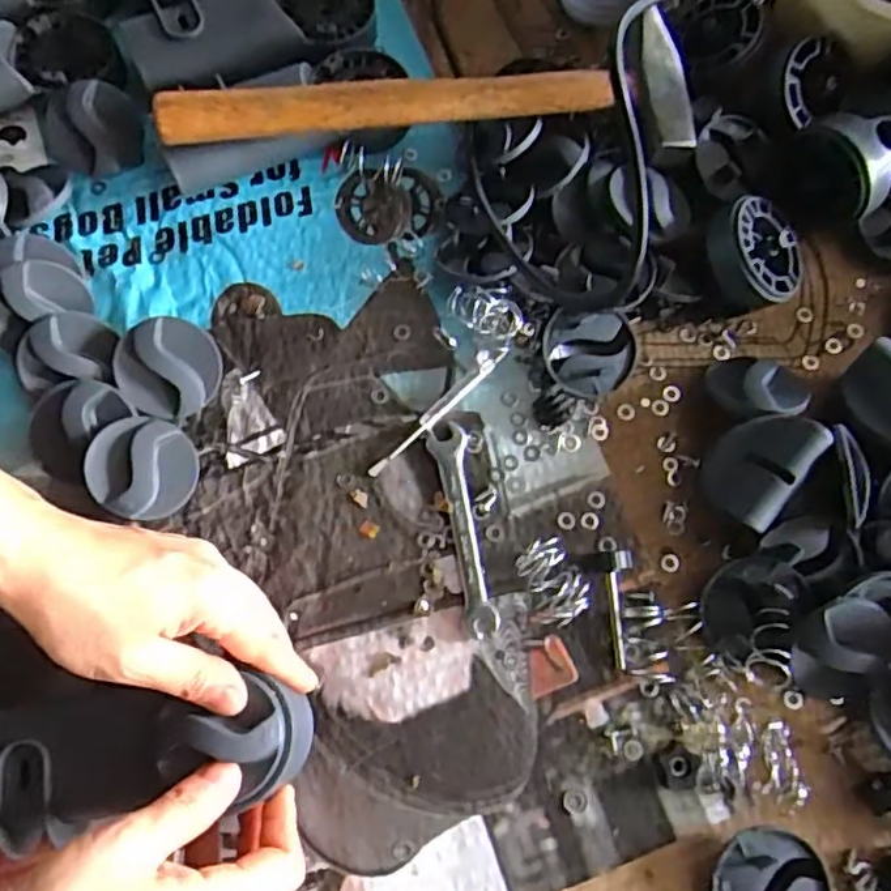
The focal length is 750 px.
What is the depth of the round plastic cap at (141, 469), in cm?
41.4
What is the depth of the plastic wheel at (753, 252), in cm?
45.3
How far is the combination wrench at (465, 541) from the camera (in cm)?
41.9
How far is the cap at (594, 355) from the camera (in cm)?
44.5
